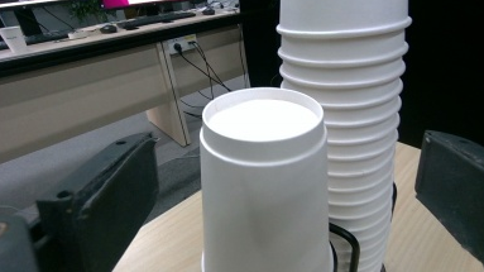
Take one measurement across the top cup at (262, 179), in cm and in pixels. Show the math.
True size ~ 6.0 cm
Opposite edges: (201, 180), (326, 179)
Apparent size = sqrt((326 - 201)**2 + (180 - 179)**2) = 125 px
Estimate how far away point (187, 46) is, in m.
1.576
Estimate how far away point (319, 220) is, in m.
0.135
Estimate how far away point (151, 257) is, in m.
0.355
